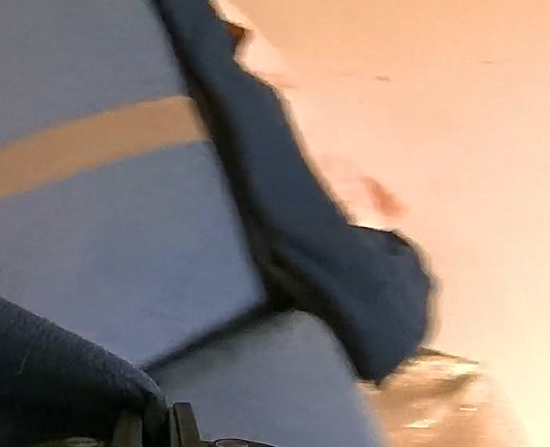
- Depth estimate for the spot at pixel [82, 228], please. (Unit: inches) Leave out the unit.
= 17.0
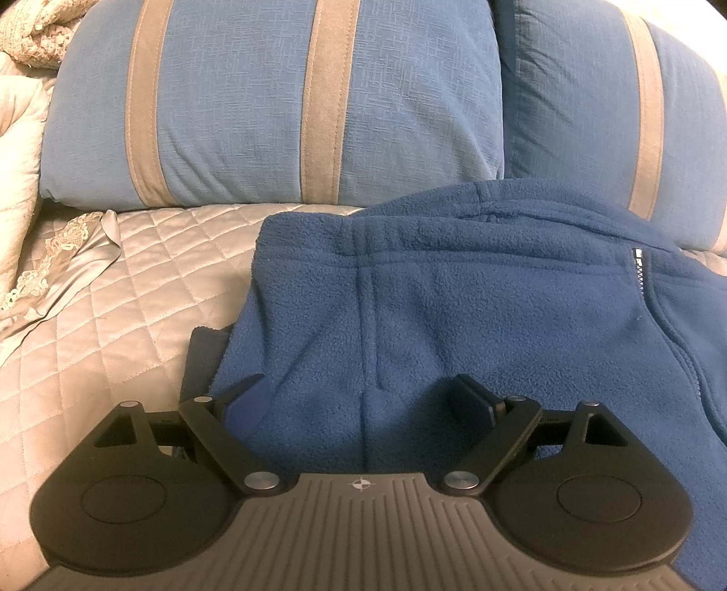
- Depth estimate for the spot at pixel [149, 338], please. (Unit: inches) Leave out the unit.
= 8.1
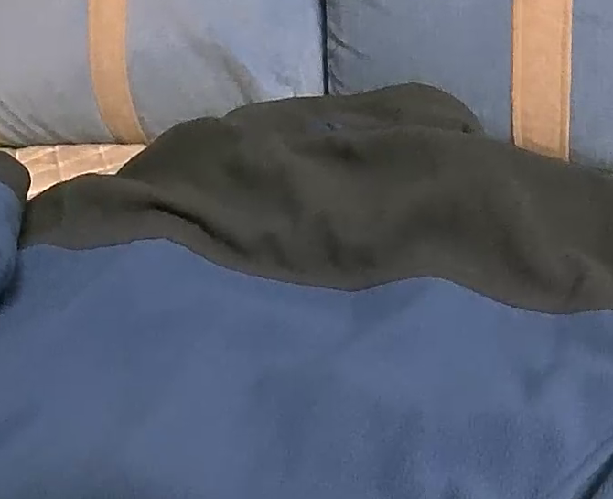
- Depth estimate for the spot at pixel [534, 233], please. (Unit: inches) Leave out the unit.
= 14.6
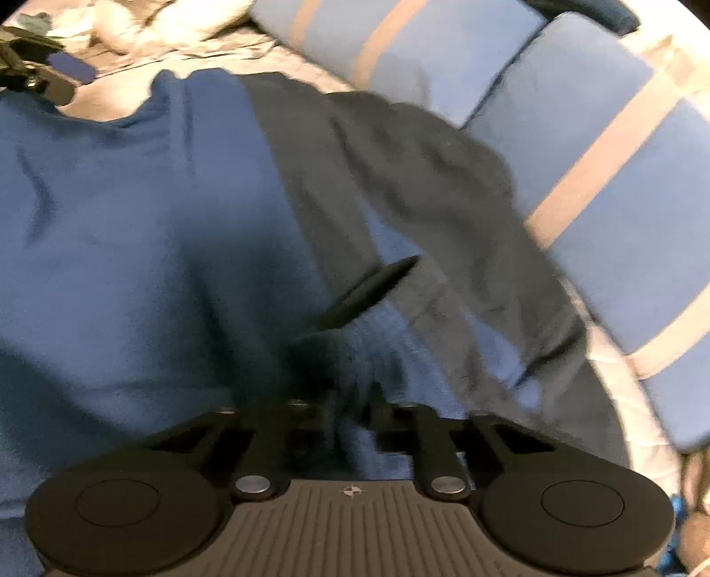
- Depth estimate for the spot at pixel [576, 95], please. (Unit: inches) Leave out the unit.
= 10.5
